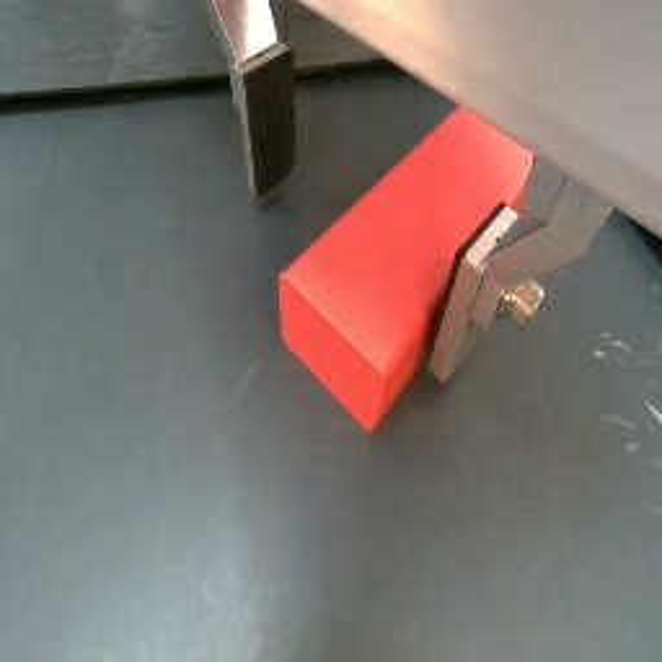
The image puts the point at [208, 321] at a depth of one hundred forty-four millimetres.
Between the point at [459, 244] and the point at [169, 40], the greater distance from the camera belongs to the point at [169, 40].
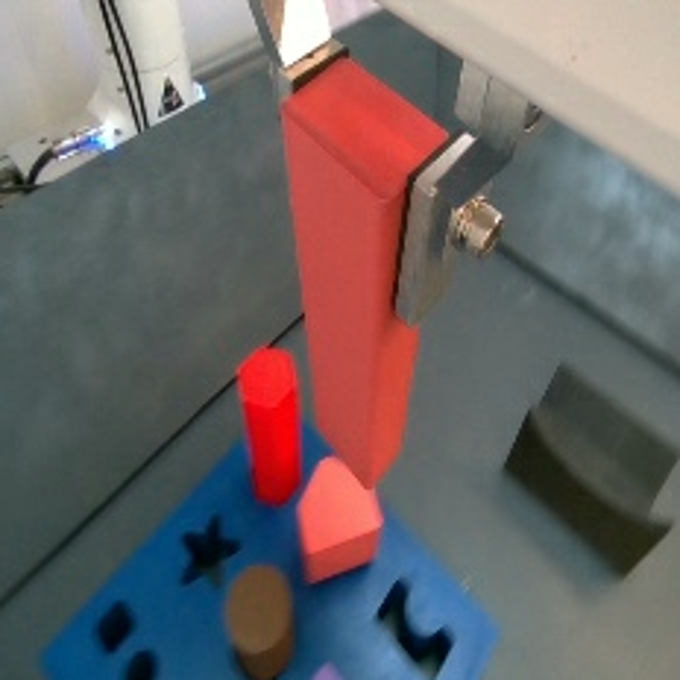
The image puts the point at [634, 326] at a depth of five hundred forty-two millimetres.
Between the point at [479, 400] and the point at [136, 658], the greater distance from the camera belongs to the point at [479, 400].
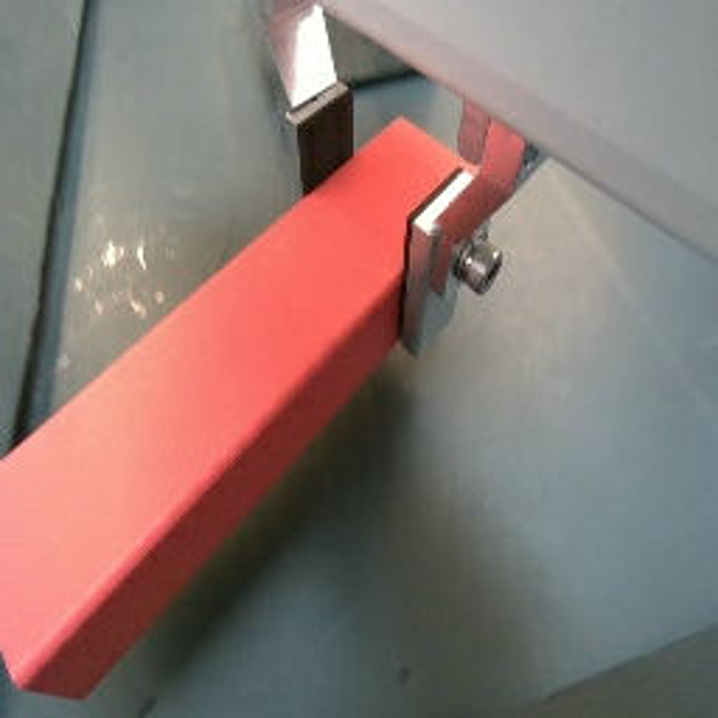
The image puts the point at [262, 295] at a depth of one hundred thirty-six millimetres.
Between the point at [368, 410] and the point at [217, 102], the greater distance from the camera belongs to the point at [217, 102].
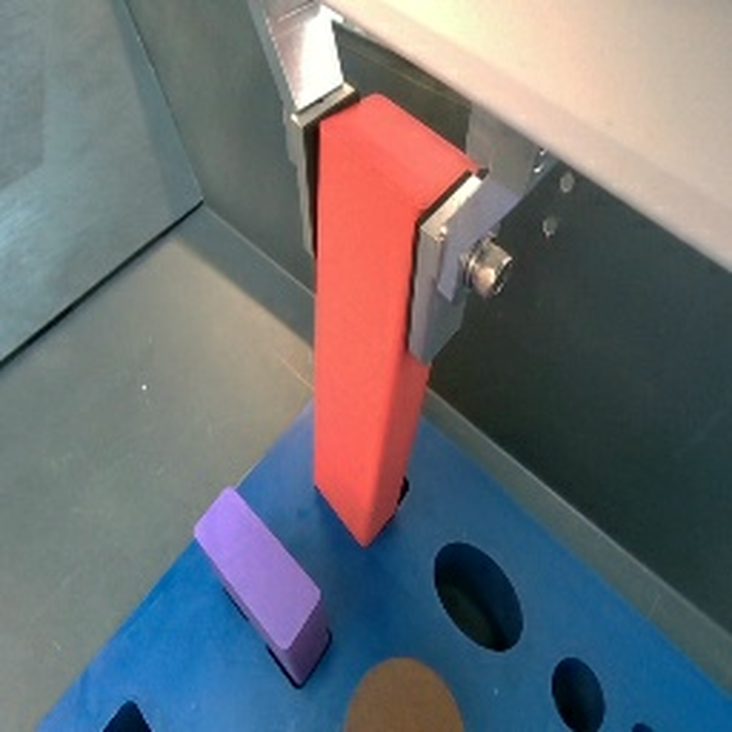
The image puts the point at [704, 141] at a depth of sixty millimetres.
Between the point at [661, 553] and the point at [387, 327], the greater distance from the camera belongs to the point at [661, 553].
